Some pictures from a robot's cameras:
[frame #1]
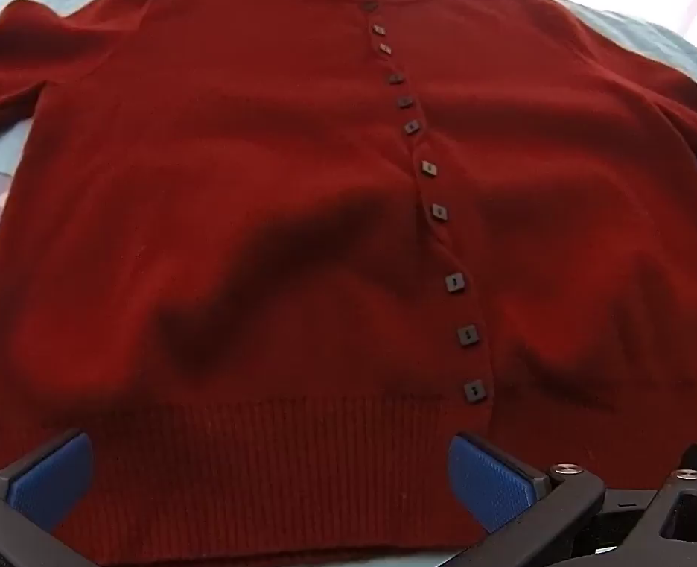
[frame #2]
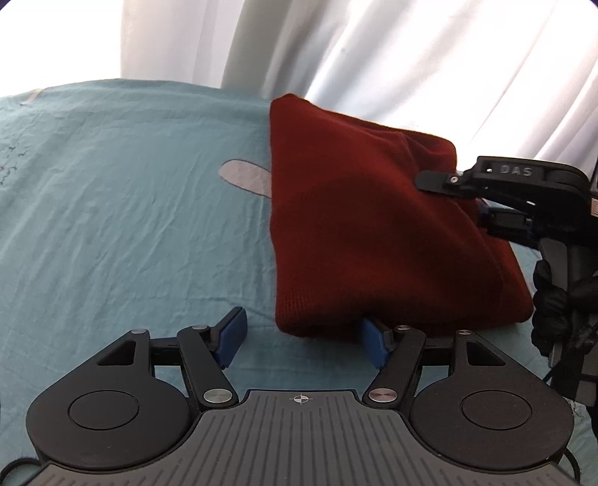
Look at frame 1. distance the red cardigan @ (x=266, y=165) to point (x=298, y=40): 6 in
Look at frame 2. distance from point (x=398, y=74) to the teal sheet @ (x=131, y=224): 17 in
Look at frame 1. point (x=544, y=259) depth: 12 in
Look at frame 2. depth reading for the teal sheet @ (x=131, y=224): 7 in
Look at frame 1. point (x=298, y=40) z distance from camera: 16 in
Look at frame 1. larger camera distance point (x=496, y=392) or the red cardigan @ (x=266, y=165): the red cardigan @ (x=266, y=165)
